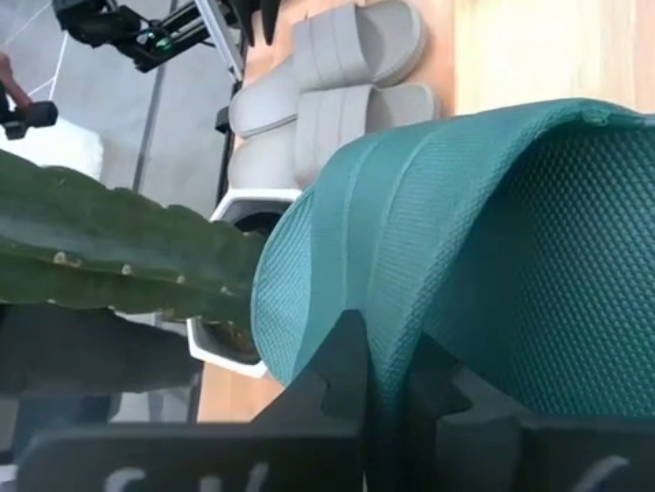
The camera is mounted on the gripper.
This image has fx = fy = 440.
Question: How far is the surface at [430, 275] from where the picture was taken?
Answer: 0.078 m from the camera.

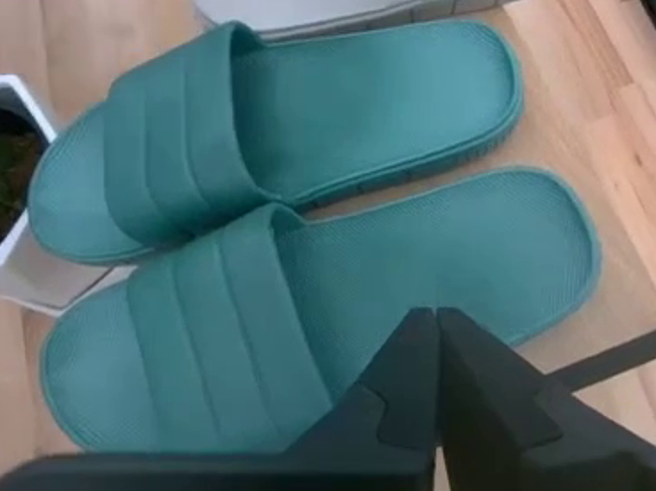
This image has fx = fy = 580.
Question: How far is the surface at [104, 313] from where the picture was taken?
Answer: 0.270 m from the camera.

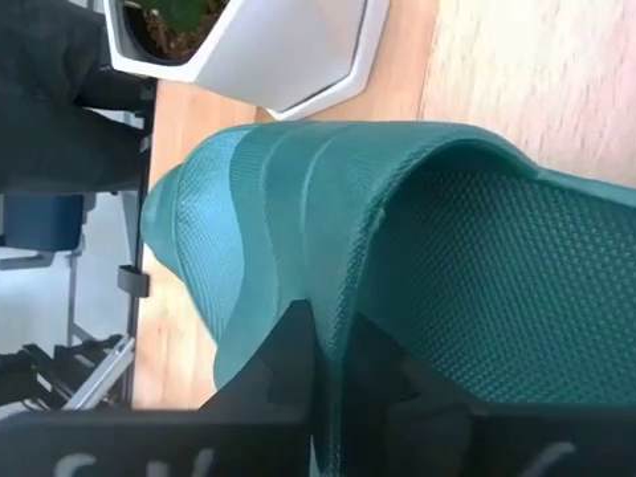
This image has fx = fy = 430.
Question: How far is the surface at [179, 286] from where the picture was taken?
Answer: 0.433 m from the camera.

